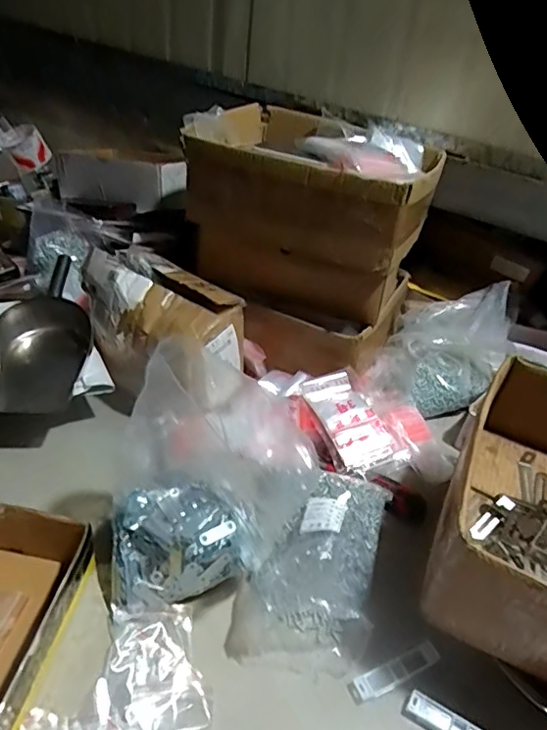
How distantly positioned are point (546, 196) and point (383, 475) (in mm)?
453

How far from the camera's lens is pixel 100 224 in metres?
0.89

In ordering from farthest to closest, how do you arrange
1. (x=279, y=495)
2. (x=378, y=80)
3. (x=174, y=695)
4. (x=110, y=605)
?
(x=378, y=80) > (x=279, y=495) > (x=110, y=605) > (x=174, y=695)

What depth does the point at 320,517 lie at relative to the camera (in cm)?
58.1

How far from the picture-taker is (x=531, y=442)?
0.67 meters

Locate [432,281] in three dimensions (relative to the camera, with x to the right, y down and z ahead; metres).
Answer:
(0.294, -0.155, 1.015)

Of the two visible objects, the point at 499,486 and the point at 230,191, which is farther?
the point at 230,191

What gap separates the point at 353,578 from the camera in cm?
59.3

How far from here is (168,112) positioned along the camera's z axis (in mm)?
1083

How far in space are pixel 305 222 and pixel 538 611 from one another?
49.9cm

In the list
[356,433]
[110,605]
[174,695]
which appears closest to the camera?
[174,695]

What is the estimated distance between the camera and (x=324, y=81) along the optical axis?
2.960 ft

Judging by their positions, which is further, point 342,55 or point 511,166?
point 342,55

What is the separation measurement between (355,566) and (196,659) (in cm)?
18.8

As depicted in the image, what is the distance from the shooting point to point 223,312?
754 millimetres

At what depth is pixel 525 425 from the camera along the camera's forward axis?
0.67m

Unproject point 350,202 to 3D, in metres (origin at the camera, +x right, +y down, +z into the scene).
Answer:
(0.094, -0.199, 0.674)

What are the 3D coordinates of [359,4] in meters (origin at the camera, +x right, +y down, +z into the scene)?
(0.128, -0.540, 0.823)

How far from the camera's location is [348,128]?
0.88 m

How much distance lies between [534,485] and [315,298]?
37.4 cm

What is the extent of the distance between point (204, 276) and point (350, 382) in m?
0.27

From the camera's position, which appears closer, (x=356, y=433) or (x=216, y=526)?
(x=216, y=526)

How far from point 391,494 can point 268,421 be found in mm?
197
